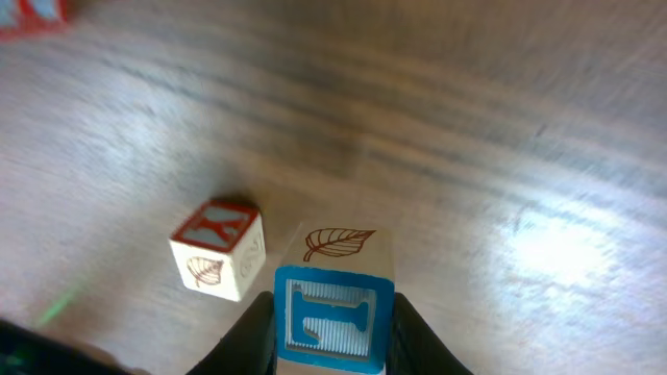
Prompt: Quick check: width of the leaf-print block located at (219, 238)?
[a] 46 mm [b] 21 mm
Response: a

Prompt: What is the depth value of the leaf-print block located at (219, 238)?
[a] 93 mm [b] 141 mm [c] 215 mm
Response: b

